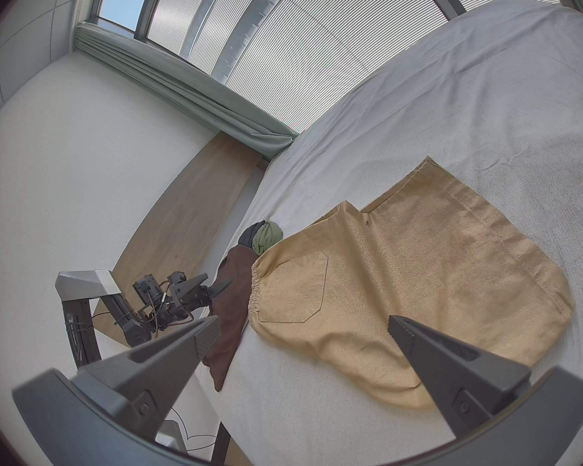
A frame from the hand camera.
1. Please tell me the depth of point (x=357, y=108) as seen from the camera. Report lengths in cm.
Approximately 58.3 centimetres.
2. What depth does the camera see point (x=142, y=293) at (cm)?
Approximately 34.0 centimetres.
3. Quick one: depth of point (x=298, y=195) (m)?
Approximately 0.577 metres.
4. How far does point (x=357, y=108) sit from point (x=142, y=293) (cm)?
Approximately 88.4 centimetres.
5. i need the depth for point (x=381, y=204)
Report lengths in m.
Approximately 0.260 metres.
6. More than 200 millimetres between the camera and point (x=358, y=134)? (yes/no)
Yes.
